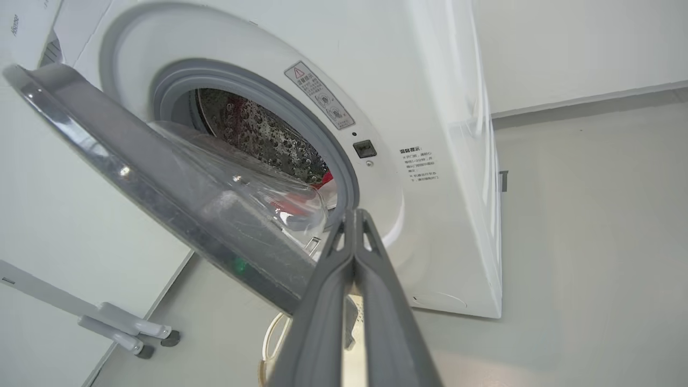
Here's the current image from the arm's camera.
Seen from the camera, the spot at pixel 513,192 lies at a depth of 71 centimetres.
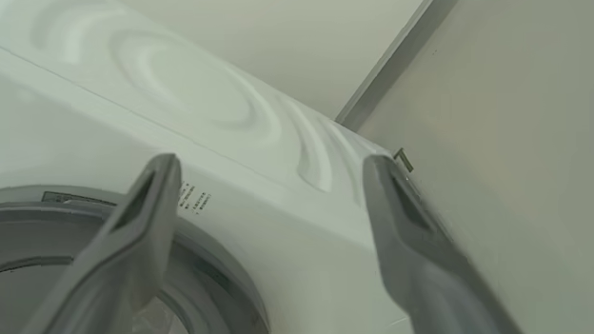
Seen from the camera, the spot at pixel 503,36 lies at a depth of 89 centimetres.
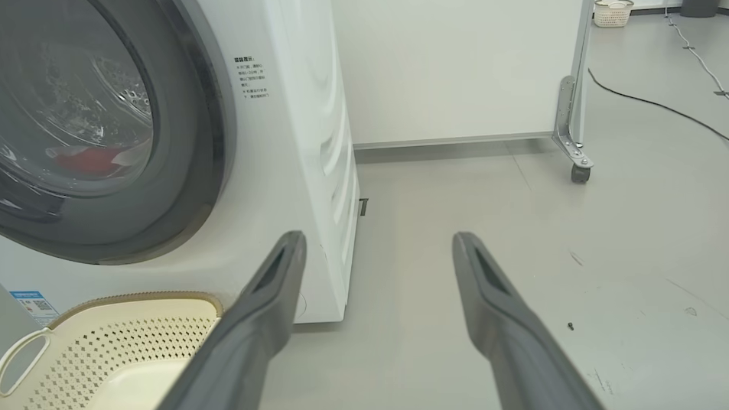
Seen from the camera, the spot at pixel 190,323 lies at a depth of 60 centimetres.
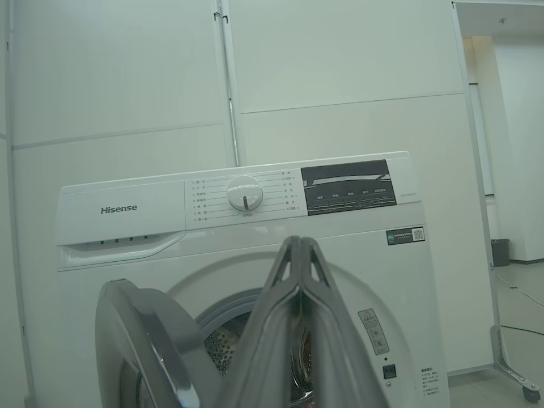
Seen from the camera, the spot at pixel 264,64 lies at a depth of 106 centimetres.
